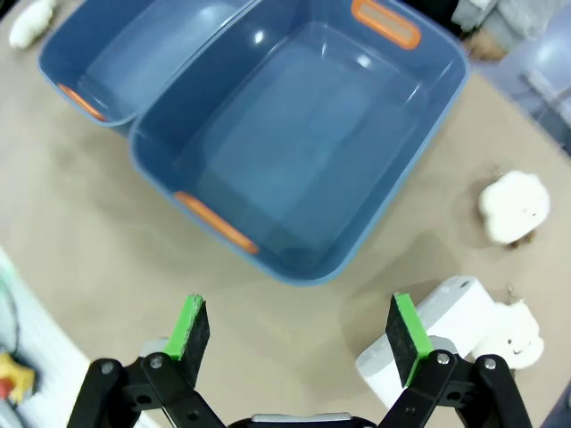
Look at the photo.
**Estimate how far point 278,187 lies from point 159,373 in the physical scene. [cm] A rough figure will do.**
~25 centimeters

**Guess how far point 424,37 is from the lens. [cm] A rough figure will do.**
~27 centimeters

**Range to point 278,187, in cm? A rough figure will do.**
~32 centimeters

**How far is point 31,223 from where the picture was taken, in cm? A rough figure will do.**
~33 centimeters

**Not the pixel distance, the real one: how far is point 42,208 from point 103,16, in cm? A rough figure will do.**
~26 centimeters

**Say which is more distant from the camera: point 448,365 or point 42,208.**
point 42,208

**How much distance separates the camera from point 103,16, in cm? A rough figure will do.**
~30 centimeters

